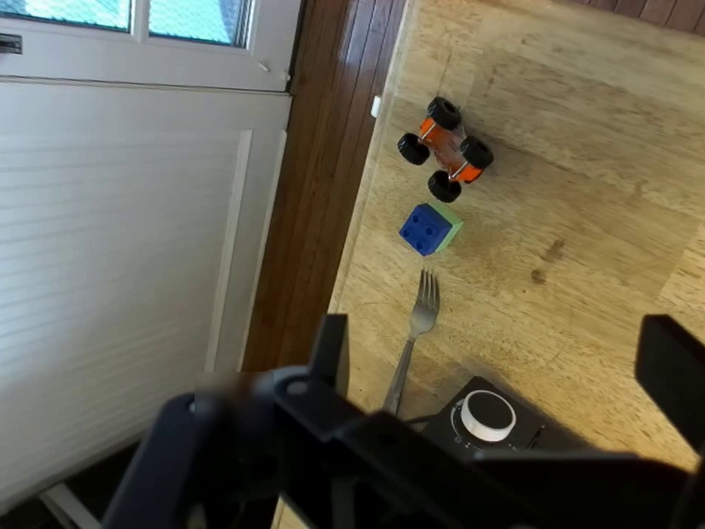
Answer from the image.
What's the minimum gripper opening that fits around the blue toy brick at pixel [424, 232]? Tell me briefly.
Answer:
I'd put it at 3.5 centimetres.
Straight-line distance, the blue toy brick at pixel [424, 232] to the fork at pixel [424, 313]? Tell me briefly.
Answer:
10.3 centimetres or so.
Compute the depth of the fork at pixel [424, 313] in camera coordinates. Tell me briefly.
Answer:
Its depth is about 52.9 centimetres.
